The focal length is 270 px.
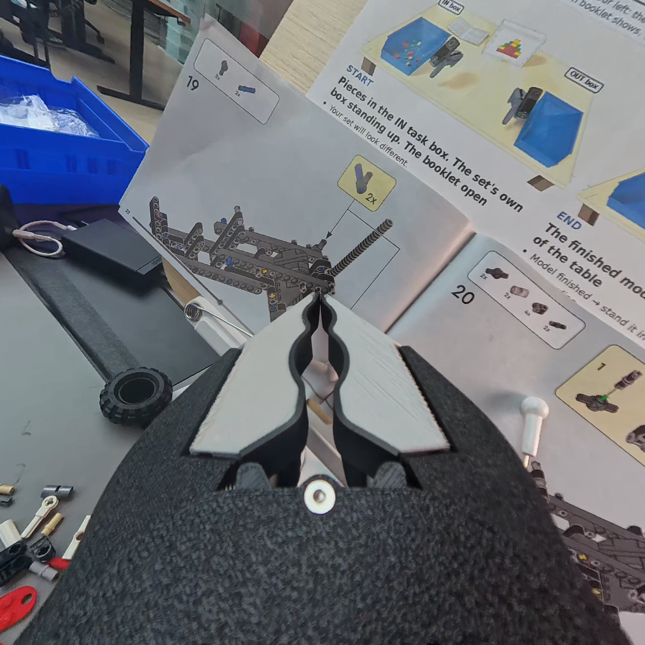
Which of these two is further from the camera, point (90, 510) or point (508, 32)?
point (90, 510)

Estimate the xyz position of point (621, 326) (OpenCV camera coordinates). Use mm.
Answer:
(134, 2, 121)

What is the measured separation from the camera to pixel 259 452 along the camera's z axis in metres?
0.065

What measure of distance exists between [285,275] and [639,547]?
210mm

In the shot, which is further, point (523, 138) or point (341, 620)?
point (523, 138)

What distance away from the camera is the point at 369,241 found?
14.5 centimetres

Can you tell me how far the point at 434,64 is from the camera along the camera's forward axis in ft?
0.447

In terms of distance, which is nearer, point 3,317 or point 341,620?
point 341,620

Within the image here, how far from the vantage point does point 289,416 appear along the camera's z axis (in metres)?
0.071

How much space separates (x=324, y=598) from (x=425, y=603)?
1.5 cm

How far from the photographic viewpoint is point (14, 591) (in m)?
0.164

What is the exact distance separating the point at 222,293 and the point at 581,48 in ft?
0.697

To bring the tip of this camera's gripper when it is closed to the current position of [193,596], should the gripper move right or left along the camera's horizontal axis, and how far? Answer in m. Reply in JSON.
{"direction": "left", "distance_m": 0.019}

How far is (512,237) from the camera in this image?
131mm

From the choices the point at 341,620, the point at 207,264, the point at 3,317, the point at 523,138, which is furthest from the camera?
the point at 3,317

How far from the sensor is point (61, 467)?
212mm

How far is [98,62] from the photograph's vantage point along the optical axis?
270.4cm

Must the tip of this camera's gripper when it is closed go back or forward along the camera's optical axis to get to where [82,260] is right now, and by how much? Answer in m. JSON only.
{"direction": "forward", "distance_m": 0.186}

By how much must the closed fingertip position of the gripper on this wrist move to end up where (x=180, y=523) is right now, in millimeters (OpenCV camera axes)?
(-25, 50, -105)

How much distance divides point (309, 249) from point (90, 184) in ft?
1.436

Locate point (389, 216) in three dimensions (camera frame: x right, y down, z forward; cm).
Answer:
(3.5, -5.6, 14.1)

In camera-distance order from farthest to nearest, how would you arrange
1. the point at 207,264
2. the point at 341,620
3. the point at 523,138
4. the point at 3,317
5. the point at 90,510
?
1. the point at 3,317
2. the point at 90,510
3. the point at 207,264
4. the point at 523,138
5. the point at 341,620

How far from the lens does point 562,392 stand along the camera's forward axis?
12.6 cm

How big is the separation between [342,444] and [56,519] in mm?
246

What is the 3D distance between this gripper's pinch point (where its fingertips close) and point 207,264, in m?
0.079

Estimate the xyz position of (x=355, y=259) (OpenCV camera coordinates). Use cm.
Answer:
(1.8, -3.4, 14.8)

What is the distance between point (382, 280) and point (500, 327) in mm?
61
